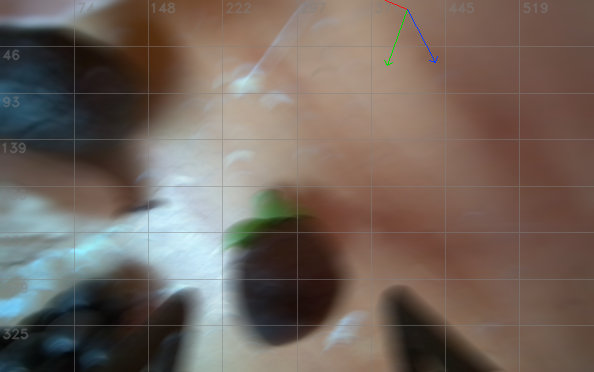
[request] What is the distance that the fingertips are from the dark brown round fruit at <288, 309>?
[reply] 0.3in.
